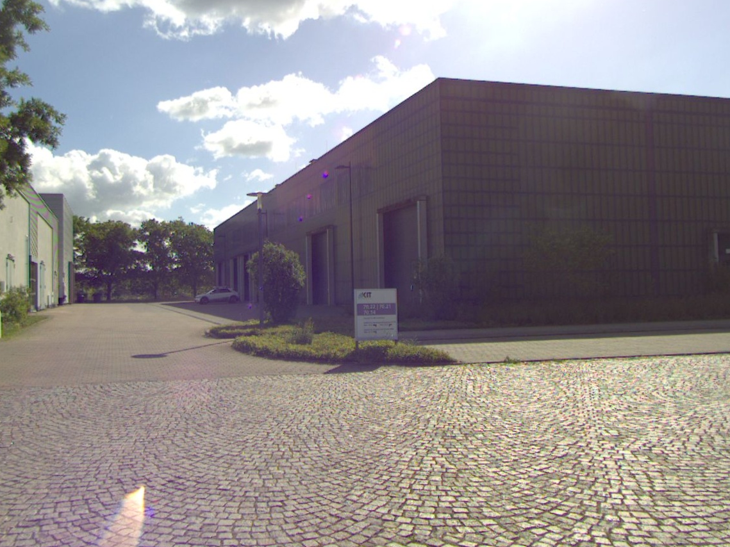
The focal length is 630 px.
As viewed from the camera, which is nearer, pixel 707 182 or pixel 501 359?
pixel 501 359

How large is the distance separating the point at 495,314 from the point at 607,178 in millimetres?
13980

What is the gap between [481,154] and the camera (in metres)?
29.9

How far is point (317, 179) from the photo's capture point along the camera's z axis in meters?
45.3

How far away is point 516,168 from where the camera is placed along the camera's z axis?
30.6 meters

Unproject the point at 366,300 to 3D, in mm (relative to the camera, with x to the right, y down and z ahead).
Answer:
(-6, 532, 12976)

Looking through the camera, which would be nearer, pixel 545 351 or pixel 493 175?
pixel 545 351

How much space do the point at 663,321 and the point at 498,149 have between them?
12.1 m

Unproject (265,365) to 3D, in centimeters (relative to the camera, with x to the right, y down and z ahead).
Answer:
(-180, 159, 1123)

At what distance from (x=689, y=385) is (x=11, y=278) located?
34.3m

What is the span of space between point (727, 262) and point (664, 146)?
651 centimetres

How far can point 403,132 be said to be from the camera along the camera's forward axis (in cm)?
3224

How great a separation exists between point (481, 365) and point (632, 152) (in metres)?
25.5

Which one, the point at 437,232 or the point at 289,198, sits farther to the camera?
the point at 289,198

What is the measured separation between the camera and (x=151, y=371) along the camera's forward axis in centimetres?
1049

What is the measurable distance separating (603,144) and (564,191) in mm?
3216

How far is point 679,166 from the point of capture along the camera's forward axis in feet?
113

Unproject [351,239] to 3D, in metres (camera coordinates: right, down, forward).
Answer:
(-0.90, -1.98, 38.95)

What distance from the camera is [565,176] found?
31.6 m

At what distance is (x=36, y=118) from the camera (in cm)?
1293

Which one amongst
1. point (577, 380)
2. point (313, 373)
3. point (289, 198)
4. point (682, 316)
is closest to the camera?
point (577, 380)

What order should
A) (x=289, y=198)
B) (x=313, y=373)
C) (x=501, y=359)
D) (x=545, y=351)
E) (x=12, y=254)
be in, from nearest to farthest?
1. (x=313, y=373)
2. (x=501, y=359)
3. (x=545, y=351)
4. (x=12, y=254)
5. (x=289, y=198)

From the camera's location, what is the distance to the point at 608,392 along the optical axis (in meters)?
8.79
